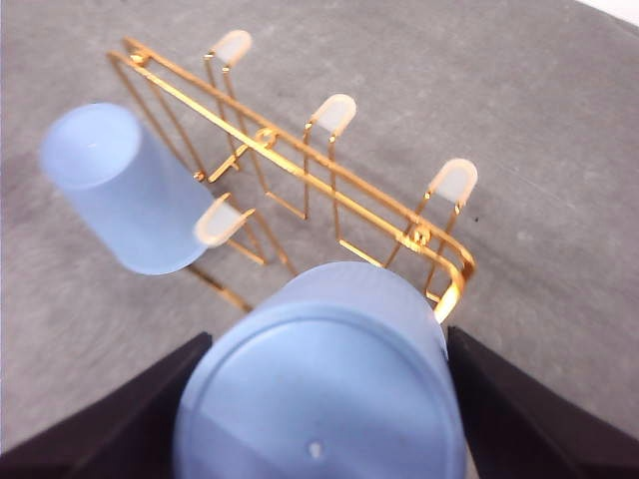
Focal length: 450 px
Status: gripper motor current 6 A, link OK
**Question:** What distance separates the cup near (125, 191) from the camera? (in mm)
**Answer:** ~254 mm

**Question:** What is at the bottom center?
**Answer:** It is a light blue cup, held between dark gripper fingers.

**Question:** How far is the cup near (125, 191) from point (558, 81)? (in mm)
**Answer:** ~403 mm

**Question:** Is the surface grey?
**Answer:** Yes, it is grey.

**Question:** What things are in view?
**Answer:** Two light blue cups, a gold wire rack with pale tips, dark gripper fingers and a grey surface are in view.

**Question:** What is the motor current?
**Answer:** The gripper motor current is 6 A.

